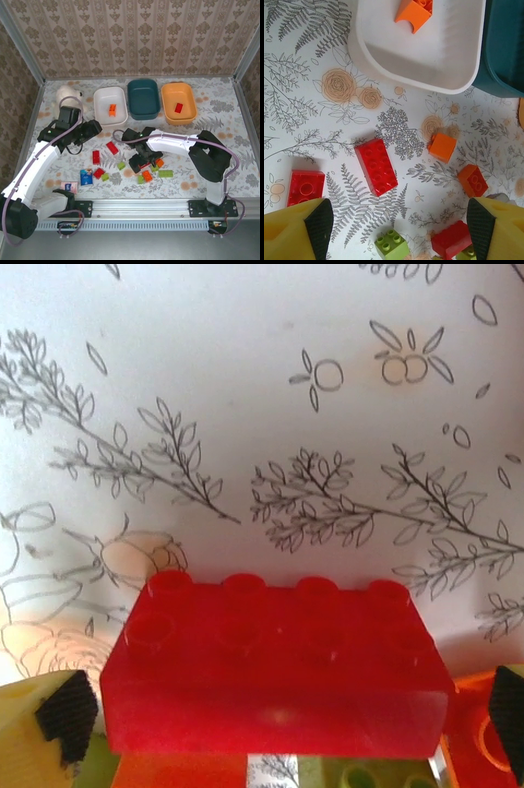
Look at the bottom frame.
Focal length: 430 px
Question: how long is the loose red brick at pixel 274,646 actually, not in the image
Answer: 6.2 cm.

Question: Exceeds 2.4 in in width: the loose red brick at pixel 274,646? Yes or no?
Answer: No.

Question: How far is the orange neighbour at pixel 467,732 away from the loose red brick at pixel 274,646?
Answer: 5.8 cm.

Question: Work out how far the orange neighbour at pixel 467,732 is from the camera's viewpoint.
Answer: 10.2 cm.

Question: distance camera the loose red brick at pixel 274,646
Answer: 7.9 cm.

